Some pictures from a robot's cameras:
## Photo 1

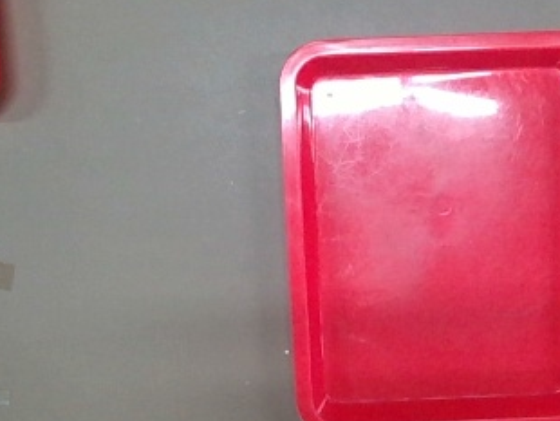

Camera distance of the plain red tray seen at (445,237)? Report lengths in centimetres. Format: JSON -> {"answer_cm": 59.4}
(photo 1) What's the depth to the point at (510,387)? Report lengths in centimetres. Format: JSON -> {"answer_cm": 59.5}
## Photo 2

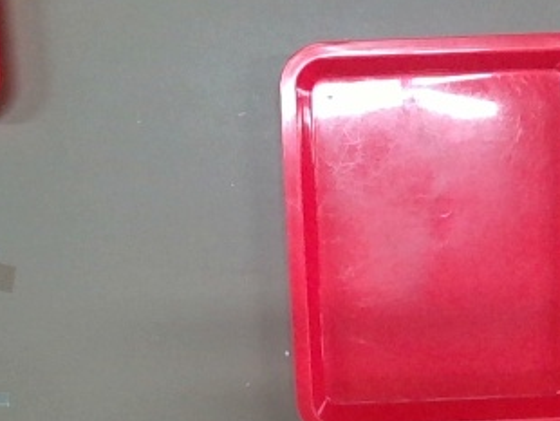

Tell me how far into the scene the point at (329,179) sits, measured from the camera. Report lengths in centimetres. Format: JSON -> {"answer_cm": 60.3}
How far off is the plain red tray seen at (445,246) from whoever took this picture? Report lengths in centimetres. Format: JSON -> {"answer_cm": 59.6}
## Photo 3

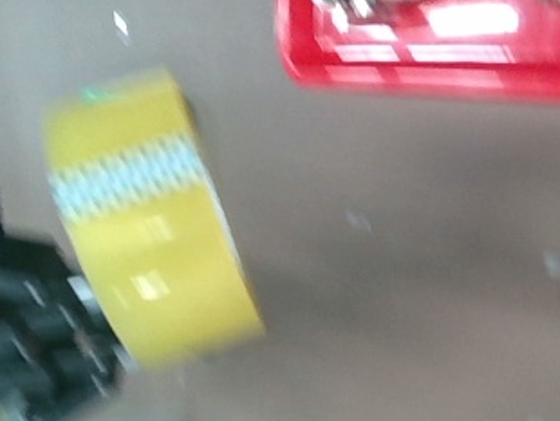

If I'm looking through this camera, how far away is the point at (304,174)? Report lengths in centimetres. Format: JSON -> {"answer_cm": 68.0}
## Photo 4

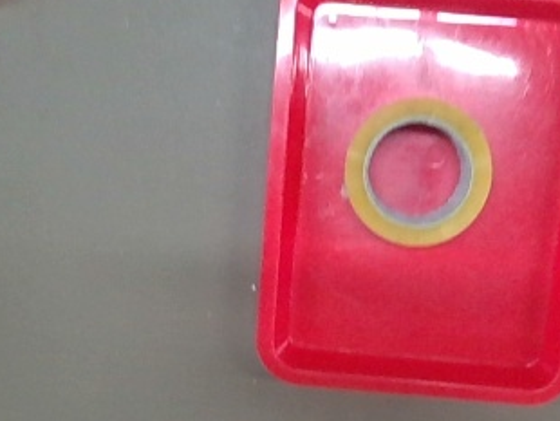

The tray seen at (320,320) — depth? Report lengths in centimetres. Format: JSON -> {"answer_cm": 59.4}
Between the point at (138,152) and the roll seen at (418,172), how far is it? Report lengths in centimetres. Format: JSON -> {"answer_cm": 23.1}
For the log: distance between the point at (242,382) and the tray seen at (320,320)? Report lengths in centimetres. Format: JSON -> {"answer_cm": 8.9}
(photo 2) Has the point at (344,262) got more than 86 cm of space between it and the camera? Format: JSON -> {"answer": false}
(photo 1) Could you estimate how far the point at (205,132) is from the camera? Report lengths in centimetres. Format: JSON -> {"answer_cm": 61.3}
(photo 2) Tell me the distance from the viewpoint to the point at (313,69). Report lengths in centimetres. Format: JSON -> {"answer_cm": 58.2}
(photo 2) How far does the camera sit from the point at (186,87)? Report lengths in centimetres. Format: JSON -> {"answer_cm": 61.4}
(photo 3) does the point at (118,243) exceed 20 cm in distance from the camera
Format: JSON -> {"answer": true}
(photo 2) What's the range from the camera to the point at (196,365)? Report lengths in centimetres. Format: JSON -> {"answer_cm": 62.6}
